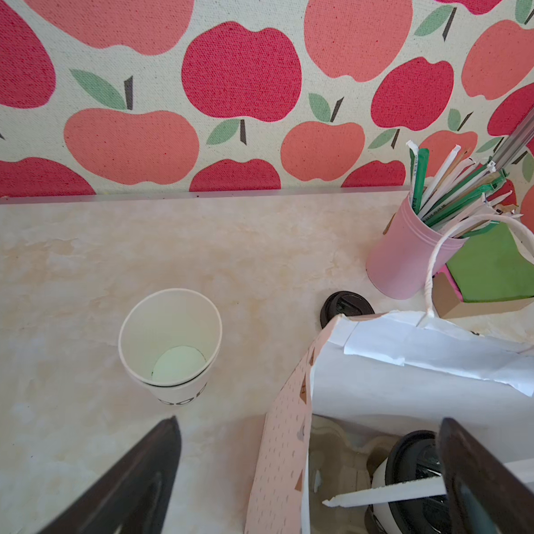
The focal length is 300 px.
<question>Report the horizontal and vertical correction that brings the gripper in line with the black lid near column 422, row 516. [centimeters] Roughly is fine. Format: JSON Count right and up as positive.</question>
<answer>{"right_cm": 9, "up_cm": -19}</answer>
<question>I want to know the distance between the gripper fingertips and the white paper cup. [centimeters] Roughly is fine. Format: JSON</question>
<answer>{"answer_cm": 30}</answer>
<question>Approach-axis distance from fingertips to the black lid near column 422, row 516, please. [centimeters] Roughly is fine. Format: JSON</question>
<answer>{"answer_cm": 6}</answer>
